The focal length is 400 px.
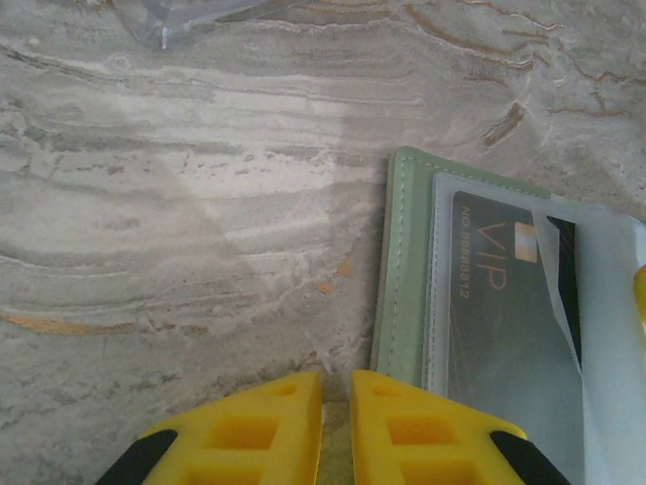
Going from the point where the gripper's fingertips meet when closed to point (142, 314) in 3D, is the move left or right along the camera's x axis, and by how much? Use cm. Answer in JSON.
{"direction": "left", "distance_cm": 4.1}

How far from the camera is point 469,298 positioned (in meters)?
0.104

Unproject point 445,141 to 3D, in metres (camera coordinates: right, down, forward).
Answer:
(0.036, -0.031, 0.121)

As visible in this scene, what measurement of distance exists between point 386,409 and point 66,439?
6.2 cm

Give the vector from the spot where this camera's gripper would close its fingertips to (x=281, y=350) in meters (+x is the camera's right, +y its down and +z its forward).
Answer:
(-0.012, -0.010, 0.000)

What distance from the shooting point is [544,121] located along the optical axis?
0.139 meters

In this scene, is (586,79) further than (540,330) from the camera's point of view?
Yes

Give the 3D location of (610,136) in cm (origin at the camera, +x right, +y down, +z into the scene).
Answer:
(10.9, -4.1, 15.1)

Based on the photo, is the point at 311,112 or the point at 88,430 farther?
the point at 311,112

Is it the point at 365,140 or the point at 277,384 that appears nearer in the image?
the point at 277,384

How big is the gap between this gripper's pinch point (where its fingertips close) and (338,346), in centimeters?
1.1

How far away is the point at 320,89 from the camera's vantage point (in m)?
0.109

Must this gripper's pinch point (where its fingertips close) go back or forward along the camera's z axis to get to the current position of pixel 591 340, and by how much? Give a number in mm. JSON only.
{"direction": "forward", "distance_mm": 22}

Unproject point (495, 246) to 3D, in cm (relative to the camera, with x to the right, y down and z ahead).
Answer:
(4.7, 0.1, 11.0)

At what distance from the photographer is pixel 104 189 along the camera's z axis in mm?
85

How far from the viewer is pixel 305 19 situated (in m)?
0.111

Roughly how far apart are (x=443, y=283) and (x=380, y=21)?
81mm

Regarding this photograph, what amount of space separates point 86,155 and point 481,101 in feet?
0.380

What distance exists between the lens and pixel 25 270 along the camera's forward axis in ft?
0.256

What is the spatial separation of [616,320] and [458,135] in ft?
0.243

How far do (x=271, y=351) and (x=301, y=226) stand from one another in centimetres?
3.1

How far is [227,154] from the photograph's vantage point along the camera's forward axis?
97mm

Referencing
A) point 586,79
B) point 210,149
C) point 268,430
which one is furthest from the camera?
point 586,79

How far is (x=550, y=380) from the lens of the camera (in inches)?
4.21

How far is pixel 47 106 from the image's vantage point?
84mm

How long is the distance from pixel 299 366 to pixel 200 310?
0.027 metres

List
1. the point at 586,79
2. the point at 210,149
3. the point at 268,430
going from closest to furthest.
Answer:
the point at 268,430 → the point at 210,149 → the point at 586,79
